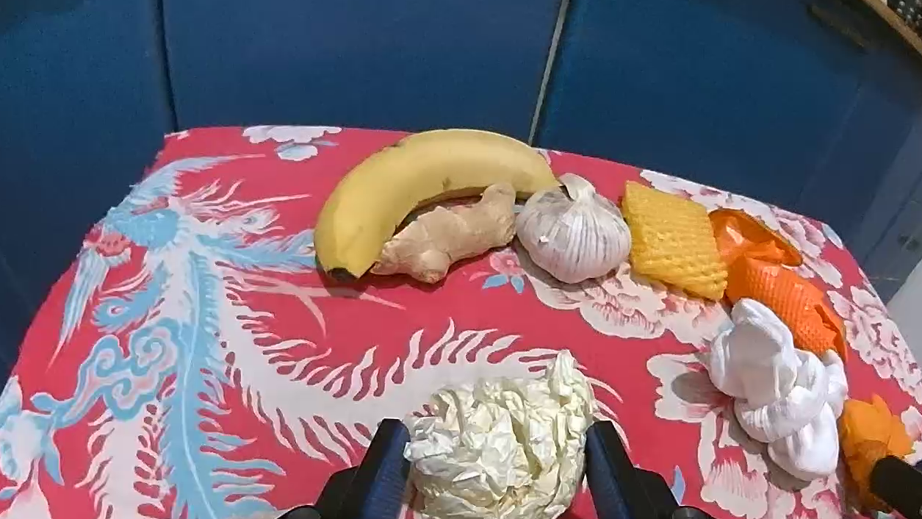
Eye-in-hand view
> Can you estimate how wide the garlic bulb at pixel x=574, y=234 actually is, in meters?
0.052 meters
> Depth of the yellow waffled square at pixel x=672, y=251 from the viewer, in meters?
0.219 meters
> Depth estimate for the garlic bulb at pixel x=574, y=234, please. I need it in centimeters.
19.6 centimeters
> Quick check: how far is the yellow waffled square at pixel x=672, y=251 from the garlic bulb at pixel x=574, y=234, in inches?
2.4 inches
